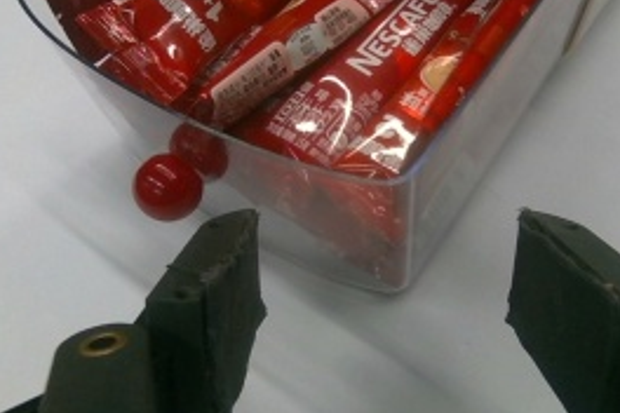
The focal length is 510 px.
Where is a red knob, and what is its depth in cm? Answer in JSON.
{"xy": [167, 186], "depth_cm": 12.4}
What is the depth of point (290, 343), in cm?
13.8
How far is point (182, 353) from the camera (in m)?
0.068
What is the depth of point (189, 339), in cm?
6.8
